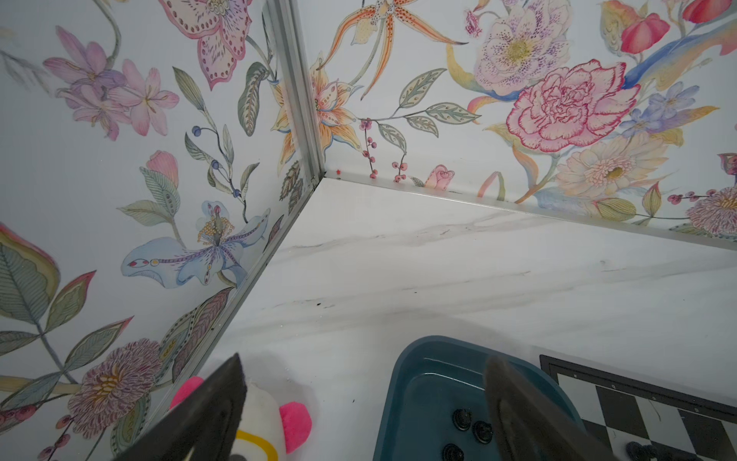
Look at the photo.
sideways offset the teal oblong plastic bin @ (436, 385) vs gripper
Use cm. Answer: Around 8.3 centimetres to the right.
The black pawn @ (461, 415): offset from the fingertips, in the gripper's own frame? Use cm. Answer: The hand-frame displacement from the fingertips to the black pawn @ (461, 415) is 9.9 centimetres to the right, 18.8 centimetres down and 8.9 centimetres forward.
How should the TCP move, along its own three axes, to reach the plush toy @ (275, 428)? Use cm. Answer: In gripper coordinates, the offset from the fingertips to the plush toy @ (275, 428) is 8.0 centimetres to the left, 17.4 centimetres down and 7.3 centimetres forward.
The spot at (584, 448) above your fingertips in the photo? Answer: No.
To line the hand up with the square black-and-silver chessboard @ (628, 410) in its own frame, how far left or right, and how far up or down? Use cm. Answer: It's 26.7 centimetres to the right and 18.5 centimetres down.
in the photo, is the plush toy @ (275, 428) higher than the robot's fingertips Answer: No.
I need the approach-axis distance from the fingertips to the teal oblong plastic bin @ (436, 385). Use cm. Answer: 12.3 centimetres ahead.
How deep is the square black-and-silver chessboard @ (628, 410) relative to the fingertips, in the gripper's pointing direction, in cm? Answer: 8.9 centimetres from the fingertips.
